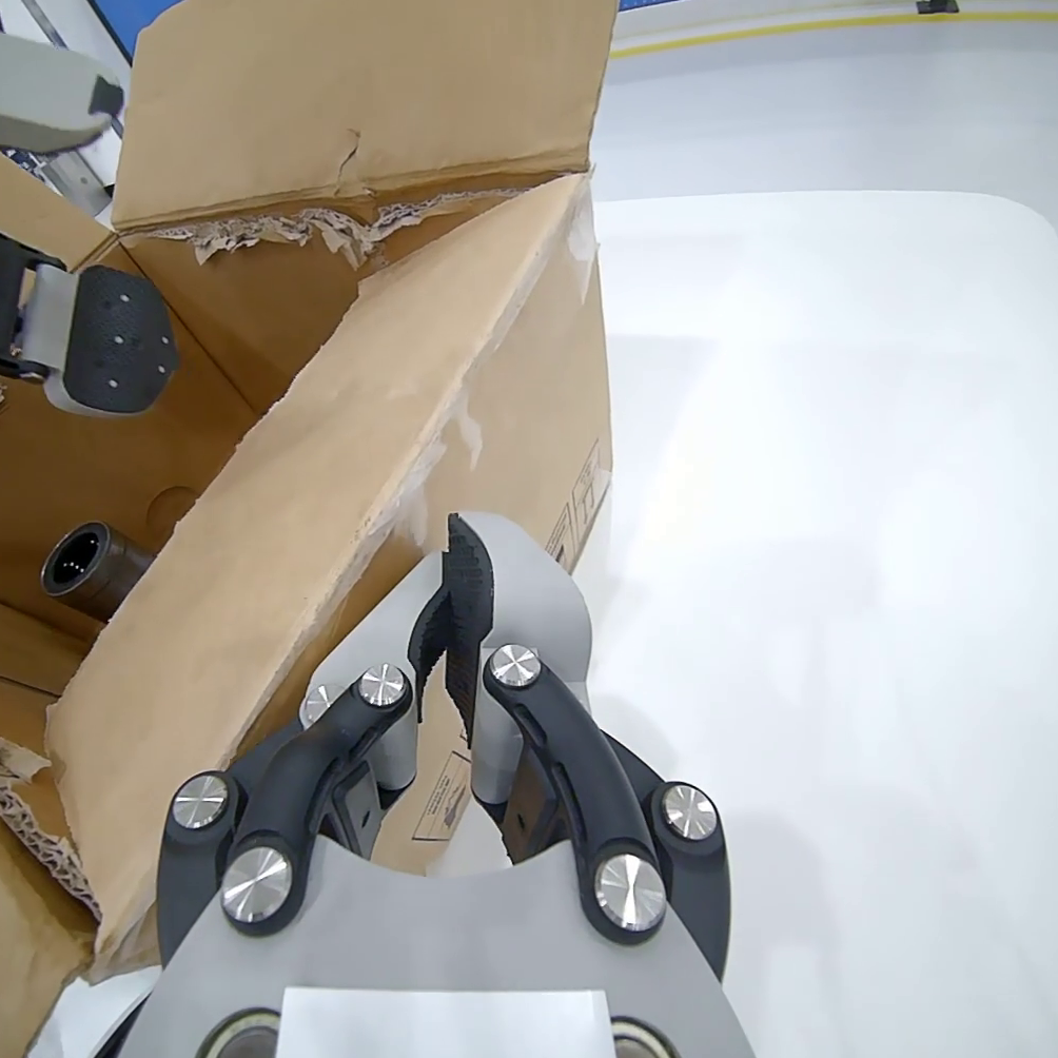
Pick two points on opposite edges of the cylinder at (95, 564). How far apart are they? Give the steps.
True size ~ 4.6 cm
Edges: (70, 607), (116, 531)
Apparent size = sqrt((116 - 70)**2 + (607 - 531)**2) = 89 px
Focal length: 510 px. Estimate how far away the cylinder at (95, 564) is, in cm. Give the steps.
Depth = focal length * true size / apparent size = 510 * 4.6 / 89 = 26.4 cm
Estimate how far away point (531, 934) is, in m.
0.05
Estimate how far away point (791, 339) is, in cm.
29.1
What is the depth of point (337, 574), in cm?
11.7
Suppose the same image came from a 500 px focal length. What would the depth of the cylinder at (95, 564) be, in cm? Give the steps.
Depth = focal length * true size / apparent size = 500 * 4.6 / 89 = 25.8 cm
